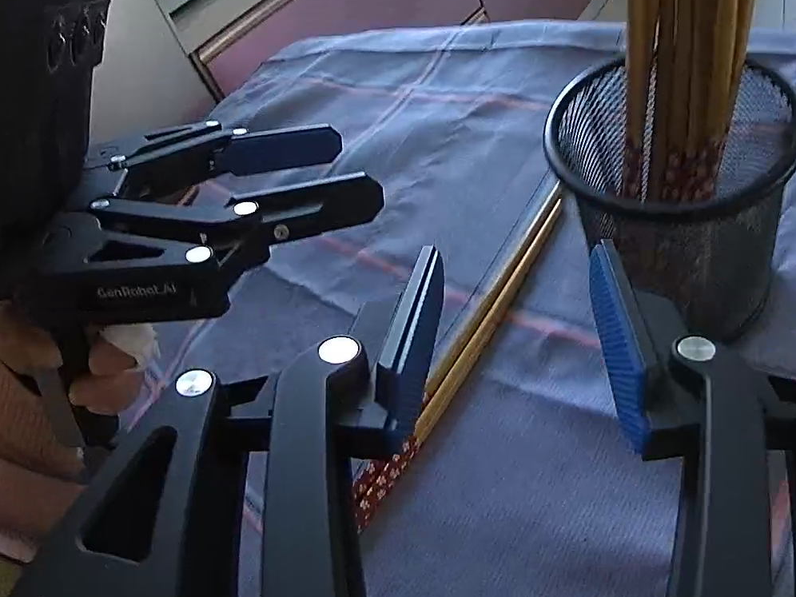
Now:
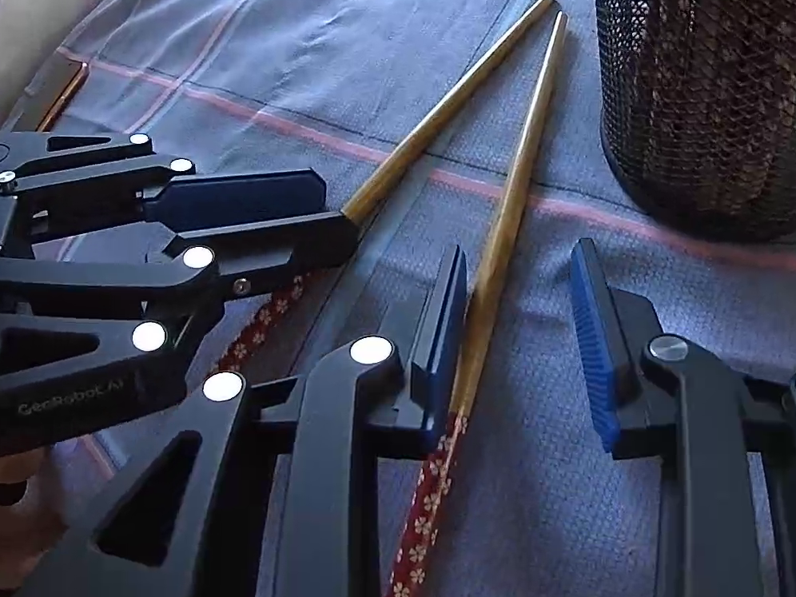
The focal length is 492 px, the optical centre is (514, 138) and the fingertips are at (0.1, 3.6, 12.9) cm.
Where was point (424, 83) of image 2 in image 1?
[479, 243]
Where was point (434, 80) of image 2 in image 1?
[486, 241]
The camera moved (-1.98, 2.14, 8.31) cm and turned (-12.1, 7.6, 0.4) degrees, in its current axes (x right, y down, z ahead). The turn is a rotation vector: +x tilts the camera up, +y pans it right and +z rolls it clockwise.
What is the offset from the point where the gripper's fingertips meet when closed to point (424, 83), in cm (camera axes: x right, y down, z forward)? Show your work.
Same point in image 1: (479, 243)
Lens distortion: small
Without the rotation = (479, 243) rotated by (12.1, -7.6, -0.4) degrees = (414, 139)
Parallax in y = 139 − 83 = 56 px
Pixels from centre = 139 − 138 = 1 px
Depth = (focal length × move down − pixels from centre × move ahead) ÷ parallax = (492 × 2.14 − 1 × 8.31) ÷ 56 = (1052.88 − 8.31) ÷ 56 = 1044.57 ÷ 56 = 18.7 cm
Right of the camera = (x − centre x) × depth ÷ focal length = (424 − 514) × 18.7 ÷ 492 = -3.4 cm
Down from the camera = (y − centre y) × depth ÷ focal length = (83 − 138) × 18.7 ÷ 492 = -2.1 cm
From the fingertips = (right, down, depth) − fingertips = (-3.4, -2.1, 18.7) − (0.1, 3.6, 12.9) = (-3.5, -5.7, 5.8) cm
Would the fingertips close on that exact spot? no
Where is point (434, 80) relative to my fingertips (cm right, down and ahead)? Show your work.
Same point in image 1: (486, 241)
Lens distortion: small
Without the rotation = (486, 241) rotated by (12.1, -7.6, -0.4) degrees = (421, 137)
Parallax in y = 137 − 80 = 57 px
Pixels from centre = 137 − 138 = -1 px
Depth = (focal length × move down − pixels from centre × move ahead) ÷ parallax = (492 × 2.14 − (-1) × 8.31) ÷ 57 = (1052.88 − (-8.31)) ÷ 57 = 1061.19 ÷ 57 = 18.6 cm
Right of the camera = (x − centre x) × depth ÷ focal length = (434 − 514) × 18.6 ÷ 492 = -3.0 cm
Down from the camera = (y − centre y) × depth ÷ focal length = (80 − 138) × 18.6 ÷ 492 = -2.2 cm
From the fingertips = (right, down, depth) − fingertips = (-3.0, -2.2, 18.6) − (0.1, 3.6, 12.9) = (-3.1, -5.8, 5.7) cm
Would the fingertips close on that exact spot? no
